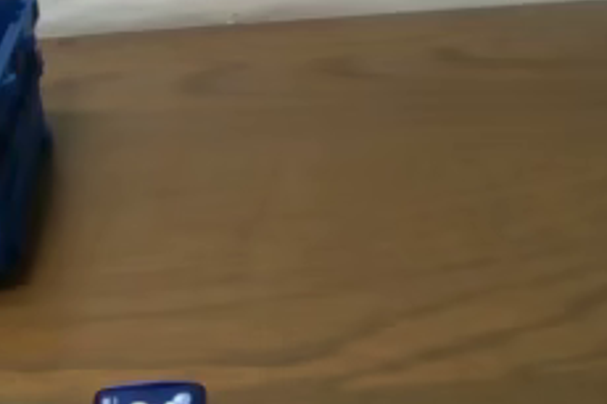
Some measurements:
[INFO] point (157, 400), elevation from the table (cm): 2.4
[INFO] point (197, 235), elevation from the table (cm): 0.0
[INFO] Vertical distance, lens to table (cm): 24.7
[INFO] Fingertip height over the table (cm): 17.1
